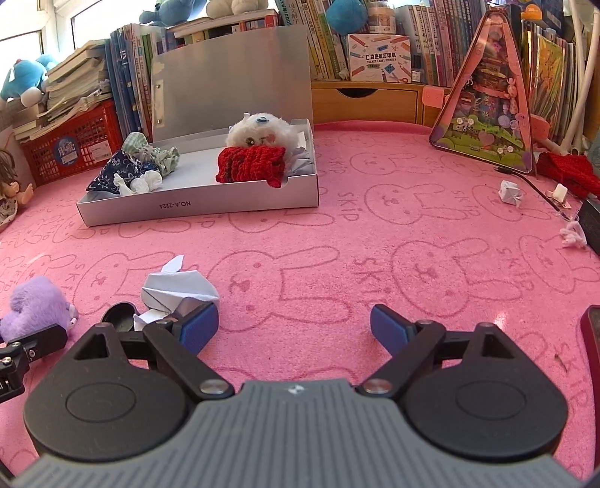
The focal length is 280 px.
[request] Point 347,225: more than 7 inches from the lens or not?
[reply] yep
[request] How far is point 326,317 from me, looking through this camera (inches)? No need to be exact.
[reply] I'd estimate 7 inches.
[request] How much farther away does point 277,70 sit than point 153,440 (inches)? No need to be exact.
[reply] Roughly 15 inches farther from the camera.
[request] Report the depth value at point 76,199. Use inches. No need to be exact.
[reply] Roughly 15 inches from the viewpoint.
